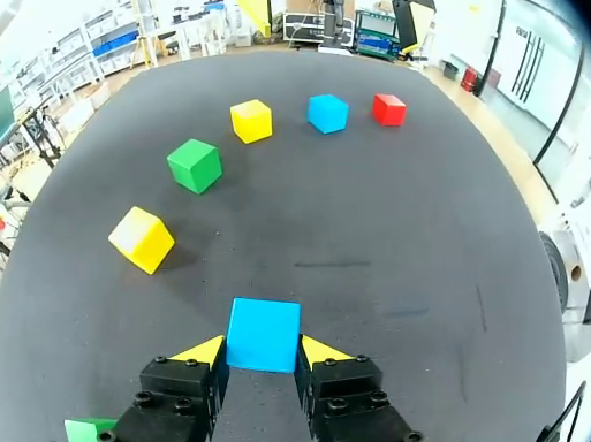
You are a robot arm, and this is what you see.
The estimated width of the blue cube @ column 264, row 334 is 0.03 m.
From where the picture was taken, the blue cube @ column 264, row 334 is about 0.10 m away.
